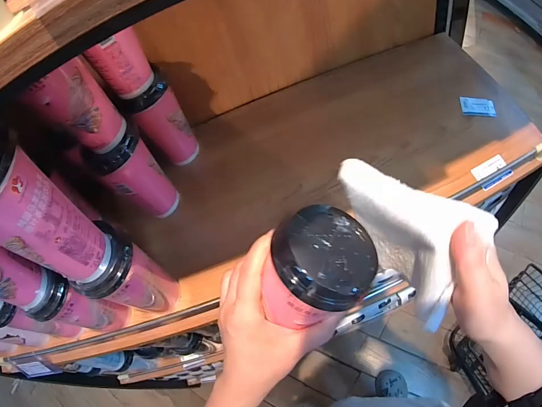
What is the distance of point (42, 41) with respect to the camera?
0.098m

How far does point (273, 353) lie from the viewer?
0.276 m

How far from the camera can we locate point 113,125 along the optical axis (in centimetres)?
39.2

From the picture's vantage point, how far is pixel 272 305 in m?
0.285

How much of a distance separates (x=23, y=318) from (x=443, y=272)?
0.502 m

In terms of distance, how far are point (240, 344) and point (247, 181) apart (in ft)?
1.079

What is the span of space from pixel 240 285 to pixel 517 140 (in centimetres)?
52.0

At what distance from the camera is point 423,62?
1.982ft

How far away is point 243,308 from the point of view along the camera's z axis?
278mm

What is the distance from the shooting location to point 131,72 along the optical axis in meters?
0.407

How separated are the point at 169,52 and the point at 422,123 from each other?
435 millimetres

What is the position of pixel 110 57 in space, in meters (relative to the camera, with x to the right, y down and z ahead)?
(-0.198, -0.179, 0.375)

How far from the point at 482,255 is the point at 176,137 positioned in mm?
486

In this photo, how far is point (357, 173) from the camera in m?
0.234

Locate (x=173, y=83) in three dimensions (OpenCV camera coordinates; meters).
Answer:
(-0.164, -0.202, 0.553)

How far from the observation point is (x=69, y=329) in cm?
48.4

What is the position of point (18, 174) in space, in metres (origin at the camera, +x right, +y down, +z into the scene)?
(-0.183, -0.018, 0.207)
